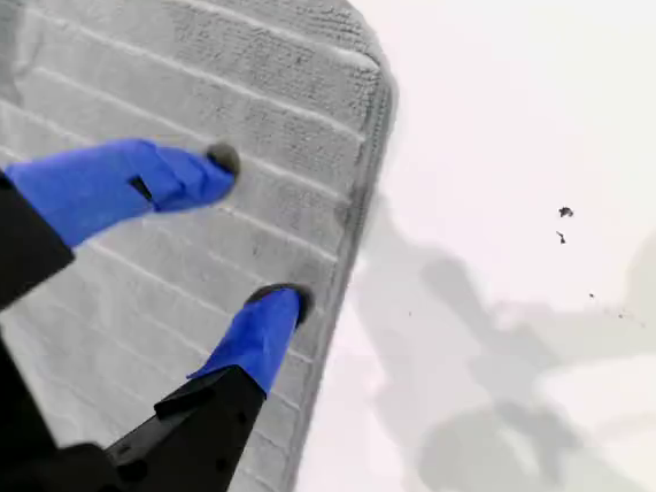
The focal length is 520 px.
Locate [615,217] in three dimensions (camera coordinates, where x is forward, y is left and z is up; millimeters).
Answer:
(163, -90, 9)

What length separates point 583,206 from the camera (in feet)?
0.548

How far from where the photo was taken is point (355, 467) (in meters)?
0.235

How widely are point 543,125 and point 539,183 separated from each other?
0.061 ft

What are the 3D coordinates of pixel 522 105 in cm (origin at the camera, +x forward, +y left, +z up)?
(17.2, -6.4, 4.7)

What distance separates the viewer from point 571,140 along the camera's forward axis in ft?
0.544

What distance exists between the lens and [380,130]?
0.193 metres

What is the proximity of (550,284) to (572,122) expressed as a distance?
5.3 cm

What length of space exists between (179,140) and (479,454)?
177 mm

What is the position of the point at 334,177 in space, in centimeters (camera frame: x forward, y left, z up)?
(20.1, -0.3, 2.7)

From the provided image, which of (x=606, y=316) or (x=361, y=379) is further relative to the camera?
(x=361, y=379)

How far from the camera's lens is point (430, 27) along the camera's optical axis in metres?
0.181

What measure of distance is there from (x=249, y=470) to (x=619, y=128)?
22.4 centimetres

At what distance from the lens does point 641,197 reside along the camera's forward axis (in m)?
0.158

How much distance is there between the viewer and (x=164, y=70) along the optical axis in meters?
0.221

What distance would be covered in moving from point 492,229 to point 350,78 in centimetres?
7.5

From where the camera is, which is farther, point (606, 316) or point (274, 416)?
point (274, 416)

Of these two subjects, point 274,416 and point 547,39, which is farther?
point 274,416

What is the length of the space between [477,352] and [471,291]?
23mm

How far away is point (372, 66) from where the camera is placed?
188mm

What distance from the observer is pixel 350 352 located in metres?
0.224
